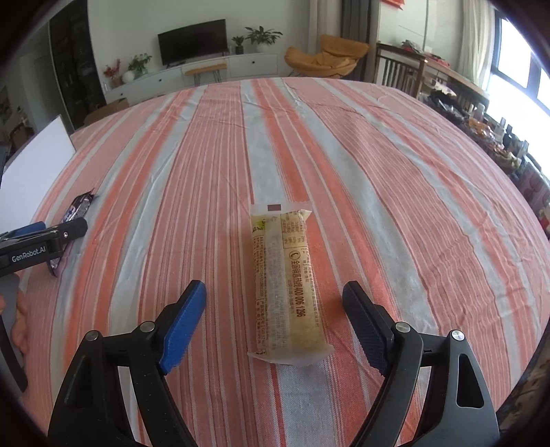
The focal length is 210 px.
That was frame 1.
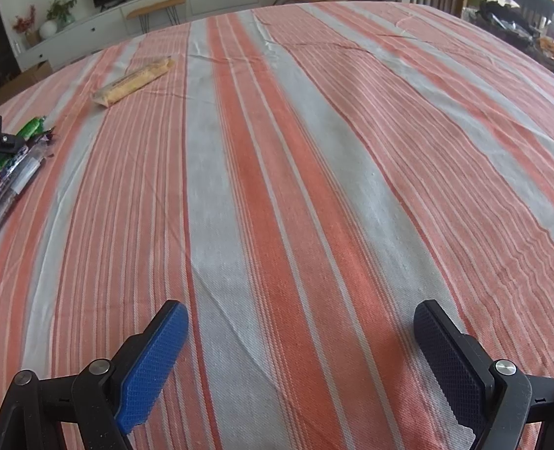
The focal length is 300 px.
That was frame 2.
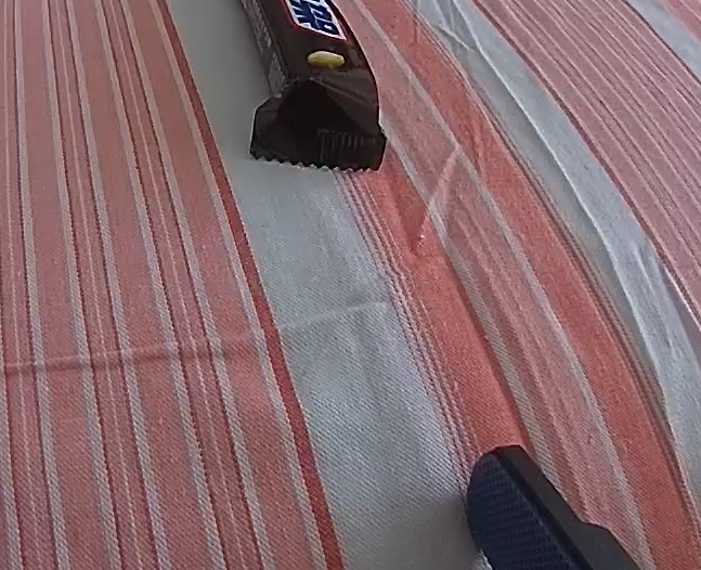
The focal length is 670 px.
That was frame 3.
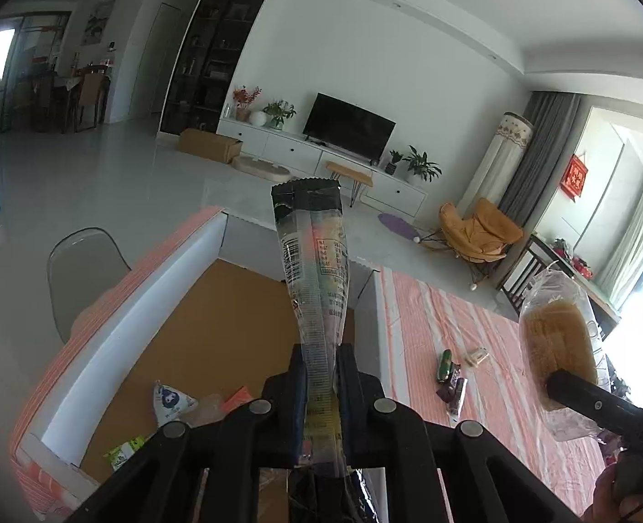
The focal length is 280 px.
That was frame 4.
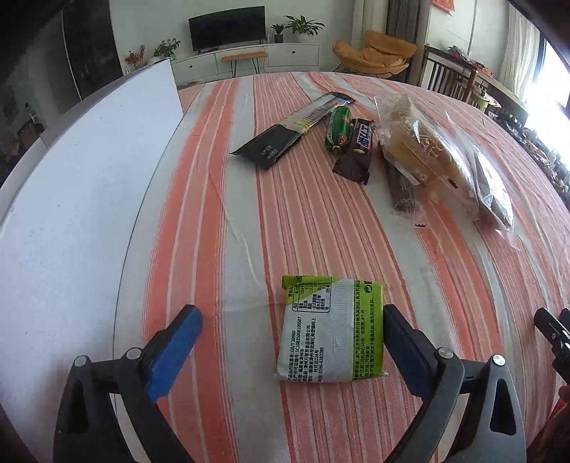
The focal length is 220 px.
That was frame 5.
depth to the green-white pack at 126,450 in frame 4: 18.7 cm
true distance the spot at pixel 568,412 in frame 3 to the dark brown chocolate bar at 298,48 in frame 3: 10.4 cm
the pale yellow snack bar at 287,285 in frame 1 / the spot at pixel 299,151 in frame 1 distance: 15.6 cm
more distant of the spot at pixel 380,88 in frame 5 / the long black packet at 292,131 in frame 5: The spot at pixel 380,88 in frame 5
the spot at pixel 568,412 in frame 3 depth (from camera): 13.5 cm
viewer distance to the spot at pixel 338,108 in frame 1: 30.4 cm
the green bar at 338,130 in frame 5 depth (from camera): 18.5 cm
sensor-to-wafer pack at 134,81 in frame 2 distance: 25.9 cm
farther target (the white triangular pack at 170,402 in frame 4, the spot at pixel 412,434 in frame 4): The white triangular pack at 170,402 in frame 4
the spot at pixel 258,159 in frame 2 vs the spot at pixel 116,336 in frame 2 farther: The spot at pixel 258,159 in frame 2
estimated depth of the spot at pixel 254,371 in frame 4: 36.0 cm
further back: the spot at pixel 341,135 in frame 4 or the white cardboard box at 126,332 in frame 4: The spot at pixel 341,135 in frame 4
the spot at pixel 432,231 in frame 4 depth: 289.6 cm
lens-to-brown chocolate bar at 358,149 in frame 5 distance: 16.9 cm
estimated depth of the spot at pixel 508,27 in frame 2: 47.0 cm
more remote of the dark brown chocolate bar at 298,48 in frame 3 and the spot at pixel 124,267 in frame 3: The dark brown chocolate bar at 298,48 in frame 3
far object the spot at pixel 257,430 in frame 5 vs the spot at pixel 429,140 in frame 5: The spot at pixel 429,140 in frame 5
